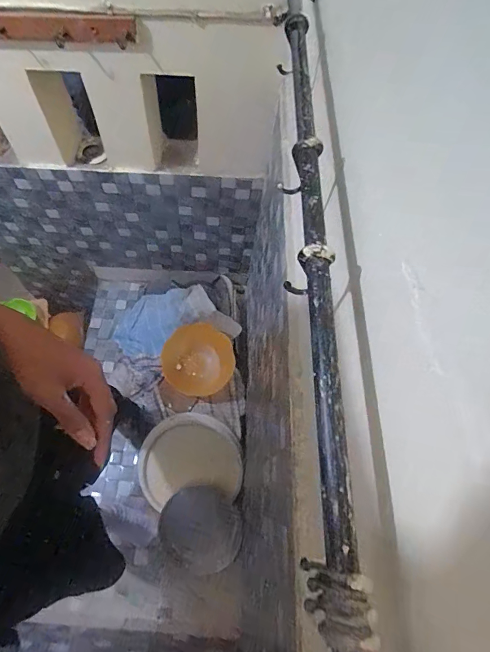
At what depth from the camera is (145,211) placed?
1073 mm

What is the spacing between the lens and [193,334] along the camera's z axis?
1.248 meters

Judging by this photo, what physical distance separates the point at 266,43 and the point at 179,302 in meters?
0.858

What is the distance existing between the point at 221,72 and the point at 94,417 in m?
0.690

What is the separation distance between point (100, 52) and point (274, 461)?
108.0 cm

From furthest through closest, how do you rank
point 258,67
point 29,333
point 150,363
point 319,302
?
point 150,363 > point 258,67 > point 29,333 > point 319,302

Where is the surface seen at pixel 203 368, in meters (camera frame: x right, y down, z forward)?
(-0.139, 0.125, 1.191)

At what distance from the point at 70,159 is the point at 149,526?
108.4 centimetres

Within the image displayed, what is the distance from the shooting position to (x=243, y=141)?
83.1 centimetres

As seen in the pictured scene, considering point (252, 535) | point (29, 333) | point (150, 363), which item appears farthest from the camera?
point (150, 363)

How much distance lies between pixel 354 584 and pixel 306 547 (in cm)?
26.3

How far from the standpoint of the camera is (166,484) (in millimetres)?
1170

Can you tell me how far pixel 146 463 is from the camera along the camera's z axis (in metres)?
1.189

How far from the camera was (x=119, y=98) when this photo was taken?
0.722m

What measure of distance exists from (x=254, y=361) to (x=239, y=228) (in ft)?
1.385

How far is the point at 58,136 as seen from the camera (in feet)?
2.949

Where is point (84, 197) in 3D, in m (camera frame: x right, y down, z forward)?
(-0.466, -0.375, 0.997)

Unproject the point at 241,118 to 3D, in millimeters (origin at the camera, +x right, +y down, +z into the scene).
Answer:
(-11, -464, 777)

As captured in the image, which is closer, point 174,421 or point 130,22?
point 130,22

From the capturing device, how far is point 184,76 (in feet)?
2.312

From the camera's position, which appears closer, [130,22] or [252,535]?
[130,22]

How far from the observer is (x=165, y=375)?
1169 mm

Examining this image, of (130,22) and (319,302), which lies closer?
(319,302)
